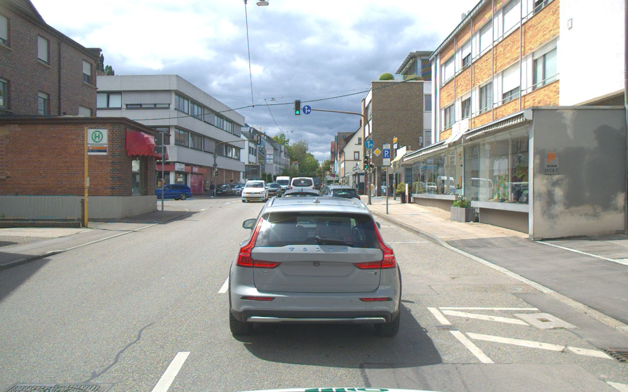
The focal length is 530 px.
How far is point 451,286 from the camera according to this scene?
8.71 m

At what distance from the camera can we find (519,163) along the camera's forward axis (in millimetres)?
16456

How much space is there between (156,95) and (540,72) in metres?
44.7

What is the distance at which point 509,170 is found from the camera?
717 inches

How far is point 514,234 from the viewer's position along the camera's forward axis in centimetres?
1501

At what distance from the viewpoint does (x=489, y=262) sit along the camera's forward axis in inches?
442

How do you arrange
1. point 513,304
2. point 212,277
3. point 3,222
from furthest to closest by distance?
point 3,222 > point 212,277 > point 513,304

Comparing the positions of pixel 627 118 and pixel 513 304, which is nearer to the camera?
pixel 513 304

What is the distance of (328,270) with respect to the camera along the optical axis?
500 cm

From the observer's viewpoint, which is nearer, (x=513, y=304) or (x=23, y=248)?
(x=513, y=304)

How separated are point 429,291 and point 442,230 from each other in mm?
8826

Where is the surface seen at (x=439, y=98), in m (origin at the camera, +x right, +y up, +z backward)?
(8.06, 6.05, -35.48)

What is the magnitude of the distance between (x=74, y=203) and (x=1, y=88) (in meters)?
9.65

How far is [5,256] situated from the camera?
11.9 m

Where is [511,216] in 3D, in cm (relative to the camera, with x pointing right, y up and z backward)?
(613, -73, -1683)

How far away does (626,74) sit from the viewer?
14305mm

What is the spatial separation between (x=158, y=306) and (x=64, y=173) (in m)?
18.3

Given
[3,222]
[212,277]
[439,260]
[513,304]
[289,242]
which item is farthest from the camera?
[3,222]

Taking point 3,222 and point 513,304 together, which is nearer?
point 513,304

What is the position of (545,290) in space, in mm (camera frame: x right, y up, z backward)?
(3603, -1488, -8393)

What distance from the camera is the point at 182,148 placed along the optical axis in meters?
59.0

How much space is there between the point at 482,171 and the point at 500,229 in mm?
3800

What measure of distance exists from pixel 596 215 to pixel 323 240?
34.1 ft
